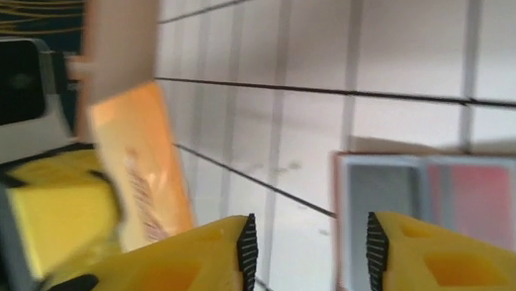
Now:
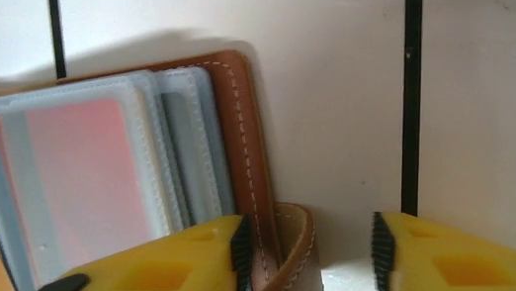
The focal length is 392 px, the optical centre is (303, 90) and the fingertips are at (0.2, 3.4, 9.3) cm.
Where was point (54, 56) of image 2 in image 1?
[461, 141]
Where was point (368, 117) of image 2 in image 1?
out of view
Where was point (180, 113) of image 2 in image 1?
out of view
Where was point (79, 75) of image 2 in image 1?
[479, 153]
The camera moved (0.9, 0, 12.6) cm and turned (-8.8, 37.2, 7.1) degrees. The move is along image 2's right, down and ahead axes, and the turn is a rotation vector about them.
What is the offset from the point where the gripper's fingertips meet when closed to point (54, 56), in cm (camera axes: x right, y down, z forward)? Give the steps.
In image 1: (461, 141)
Lens distortion: small
With the camera's turn undone = (461, 141) rotated by (8.8, -37.2, -7.1) degrees = (197, 75)
Disparity in x = 197 - 54 = 143 px
Pixels from centre = 197 - 303 = -106 px
Depth = (focal length * move right - pixels from centre * move ahead) / disparity = (392 * 0.9 - (-106) * 12.6) / 143 = (352.8 - (-1335.6)) / 143 = 1688.4 / 143 = 11.8 cm
Right of the camera = (x - centre x) * depth / focal length = (54 - 303) * 11.8 / 392 = -7.5 cm
Down from the camera = (y - centre y) * depth / focal length = (56 - 90) * 11.8 / 392 = -1.0 cm
Offset = (right, down, depth) - fingertips = (-7.5, -1.0, 11.8) - (0.2, 3.4, 9.3) = (-7.7, -4.4, 2.5) cm
If I closed now, would that point be between the fingertips? no
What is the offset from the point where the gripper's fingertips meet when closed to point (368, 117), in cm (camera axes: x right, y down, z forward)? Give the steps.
In image 1: out of view, so can't triangulate
Depth by eye ~ 9.3 cm
Right of the camera = (x - centre x) * depth / focal length = (368 - 303) * 9.3 / 392 = 1.5 cm
Down from the camera = (y - centre y) * depth / focal length = (117 - 90) * 9.3 / 392 = 0.6 cm
Offset = (right, down, depth) - fingertips = (1.5, 0.6, 9.3) - (0.2, 3.4, 9.3) = (1.3, -2.8, 0.0) cm
If I closed now, would that point be between the fingertips? no
